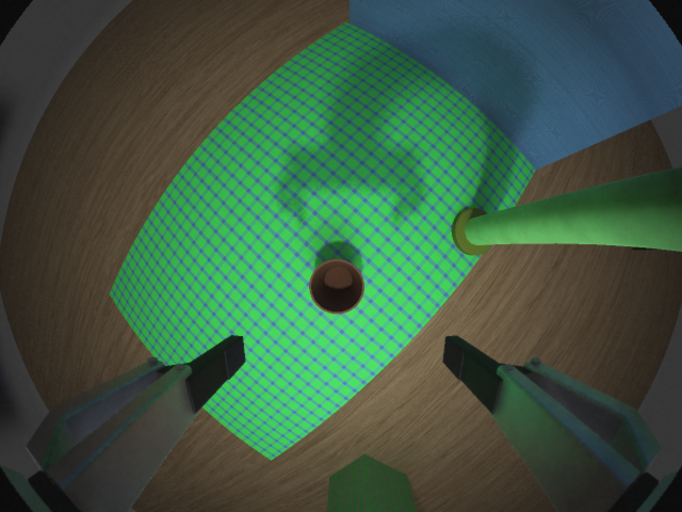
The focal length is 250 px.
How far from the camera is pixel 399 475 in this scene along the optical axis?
1086 mm

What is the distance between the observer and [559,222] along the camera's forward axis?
6.75 inches

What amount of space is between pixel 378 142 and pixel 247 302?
15.39 inches

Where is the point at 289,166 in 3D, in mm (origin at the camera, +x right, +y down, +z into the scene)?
(-97, -166, 439)

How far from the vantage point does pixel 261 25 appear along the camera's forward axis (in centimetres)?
112.7

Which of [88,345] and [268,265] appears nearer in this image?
[268,265]

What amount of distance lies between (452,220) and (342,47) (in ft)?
1.52

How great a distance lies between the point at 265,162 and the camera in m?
0.44

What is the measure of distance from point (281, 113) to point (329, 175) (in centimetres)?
17.3

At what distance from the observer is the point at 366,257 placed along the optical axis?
1.436ft

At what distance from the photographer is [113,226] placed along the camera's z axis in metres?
1.15

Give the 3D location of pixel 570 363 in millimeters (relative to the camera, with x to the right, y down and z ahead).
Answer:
(1628, 759, 1111)

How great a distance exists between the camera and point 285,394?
44.1cm

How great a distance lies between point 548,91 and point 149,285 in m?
0.90

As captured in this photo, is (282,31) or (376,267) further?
(282,31)

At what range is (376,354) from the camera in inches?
17.26

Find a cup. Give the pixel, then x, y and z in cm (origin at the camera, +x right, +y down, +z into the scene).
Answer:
(337, 286), at (-0.7, 5.3, 43.5)
